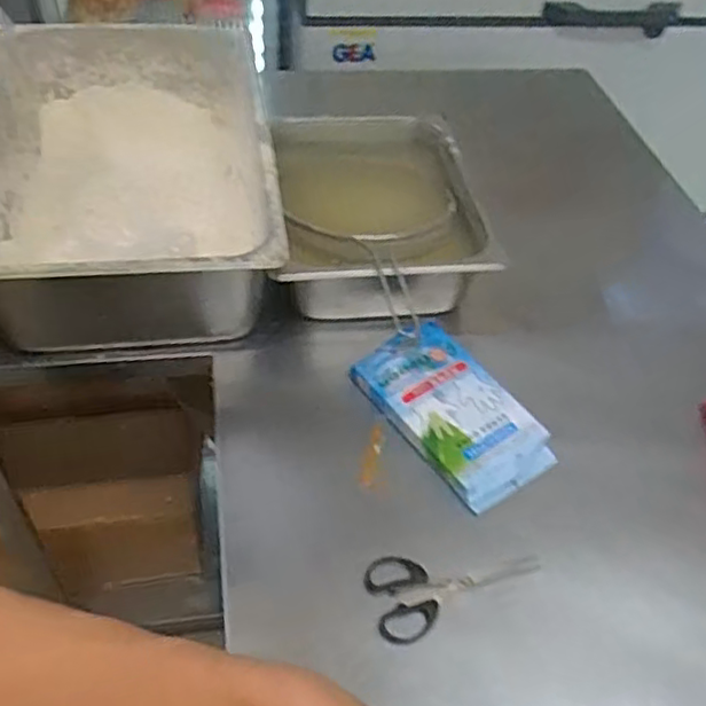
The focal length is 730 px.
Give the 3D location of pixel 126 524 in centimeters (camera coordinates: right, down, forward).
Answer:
(-37.8, 28.6, 121.6)

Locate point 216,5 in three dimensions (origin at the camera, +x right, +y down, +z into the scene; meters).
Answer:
(-0.370, -0.941, 1.969)

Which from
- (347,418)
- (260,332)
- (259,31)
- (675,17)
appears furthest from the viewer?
(259,31)

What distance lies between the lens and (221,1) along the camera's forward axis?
196.4 centimetres

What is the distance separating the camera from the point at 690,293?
911 millimetres

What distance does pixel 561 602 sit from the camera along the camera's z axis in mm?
648

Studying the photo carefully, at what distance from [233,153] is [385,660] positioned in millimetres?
785

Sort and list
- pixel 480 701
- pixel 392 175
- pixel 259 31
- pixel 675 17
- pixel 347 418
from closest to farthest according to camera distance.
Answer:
pixel 480 701 < pixel 347 418 < pixel 392 175 < pixel 675 17 < pixel 259 31

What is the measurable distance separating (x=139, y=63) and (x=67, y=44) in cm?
10.2

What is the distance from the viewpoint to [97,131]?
1.114 m

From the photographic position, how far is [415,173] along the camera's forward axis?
3.370 ft

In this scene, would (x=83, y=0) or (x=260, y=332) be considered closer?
(x=260, y=332)

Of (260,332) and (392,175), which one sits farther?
(392,175)

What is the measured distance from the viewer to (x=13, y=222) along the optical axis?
86.5cm

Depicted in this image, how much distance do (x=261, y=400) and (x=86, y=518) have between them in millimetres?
583

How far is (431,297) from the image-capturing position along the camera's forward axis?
86.5 cm

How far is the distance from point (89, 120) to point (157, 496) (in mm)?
611

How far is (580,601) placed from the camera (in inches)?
25.57

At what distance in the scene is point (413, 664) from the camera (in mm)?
609

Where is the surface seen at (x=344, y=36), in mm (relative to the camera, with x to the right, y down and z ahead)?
(-19, -707, 1623)

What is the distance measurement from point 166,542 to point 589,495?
0.758 m

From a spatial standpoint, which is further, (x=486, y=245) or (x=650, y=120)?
(x=650, y=120)

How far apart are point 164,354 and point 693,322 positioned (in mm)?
633
